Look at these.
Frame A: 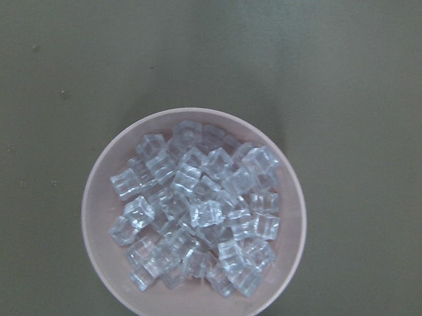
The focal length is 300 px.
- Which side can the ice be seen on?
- Left
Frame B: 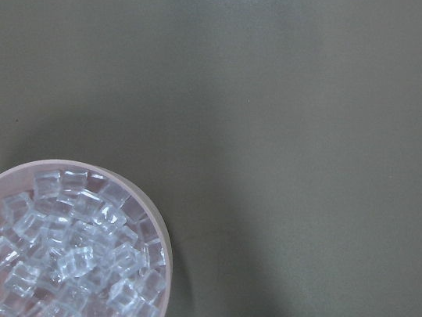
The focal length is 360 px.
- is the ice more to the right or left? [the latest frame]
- Left
